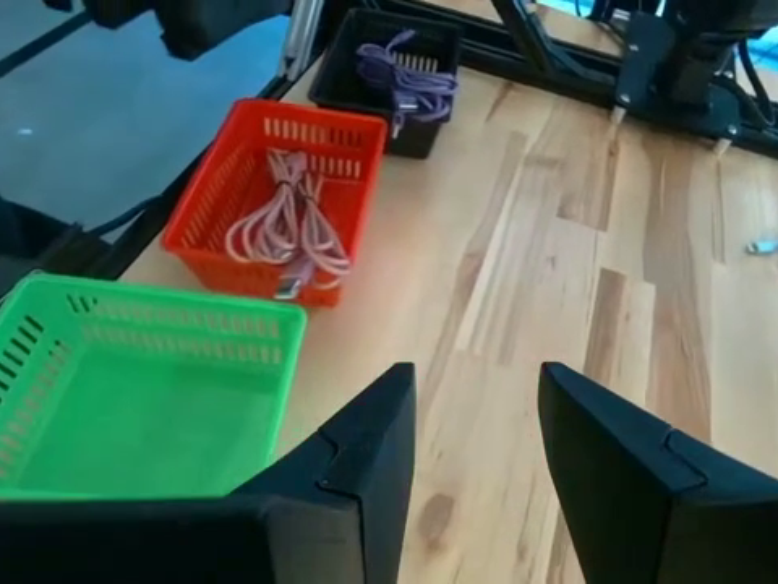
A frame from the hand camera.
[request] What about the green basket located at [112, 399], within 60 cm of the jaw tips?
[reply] Yes
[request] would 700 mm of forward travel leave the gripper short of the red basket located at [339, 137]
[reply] No
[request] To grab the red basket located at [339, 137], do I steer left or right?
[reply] Left
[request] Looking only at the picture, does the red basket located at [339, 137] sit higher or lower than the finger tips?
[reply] Higher
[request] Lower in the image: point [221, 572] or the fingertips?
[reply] Point [221, 572]
